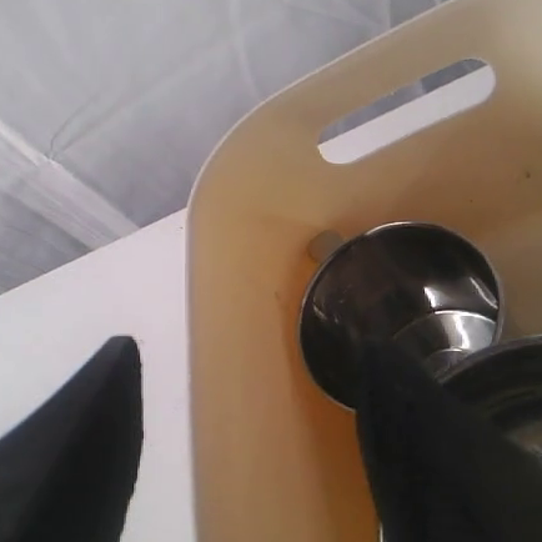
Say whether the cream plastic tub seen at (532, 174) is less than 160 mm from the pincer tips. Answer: Nope.
